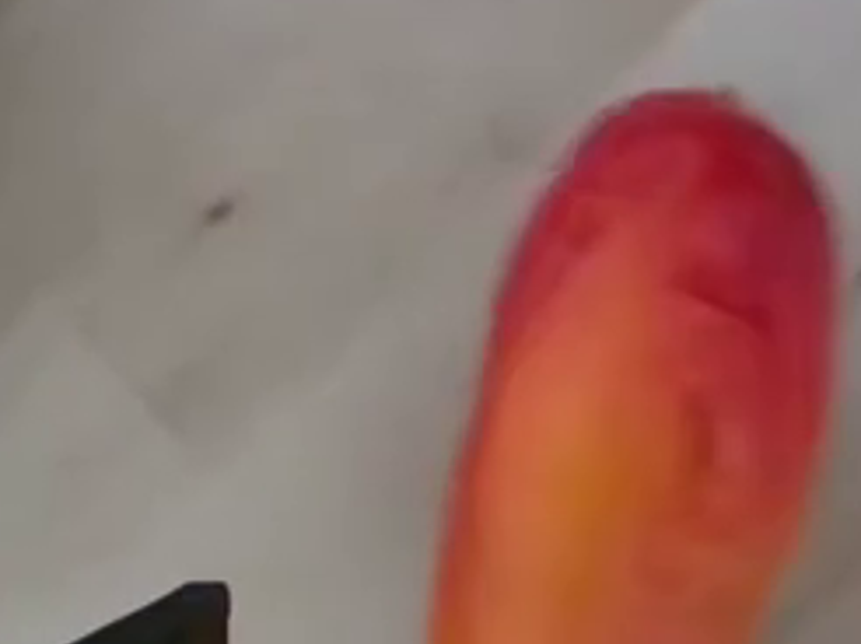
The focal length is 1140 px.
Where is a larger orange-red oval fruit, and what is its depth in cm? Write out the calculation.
Location: (631, 491)
Edge pixels: (466, 446), (799, 528)
Size in pixels = √((799 - 466)² + (528 - 446)²) = 343 px
Physical size ≈ 4.8 cm
Depth = focal length × physical size / size in pixels = 1140 × 4.8 / 343 = 16.0 cm
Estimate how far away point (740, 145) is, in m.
0.159
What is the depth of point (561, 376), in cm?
15.1
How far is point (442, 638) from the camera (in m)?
0.165
